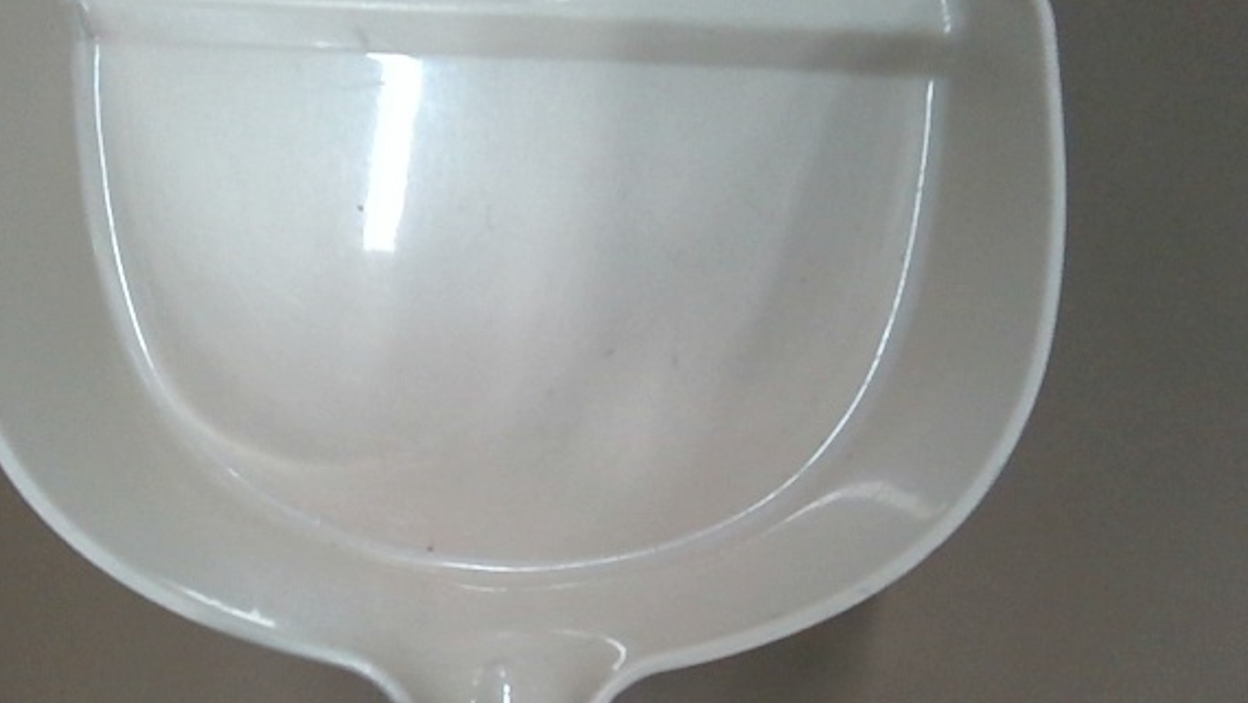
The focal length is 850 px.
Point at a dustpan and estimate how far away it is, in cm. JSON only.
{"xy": [506, 338], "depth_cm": 21.3}
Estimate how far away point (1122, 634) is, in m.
0.32
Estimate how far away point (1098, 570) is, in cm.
32.0
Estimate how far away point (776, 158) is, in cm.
21.2
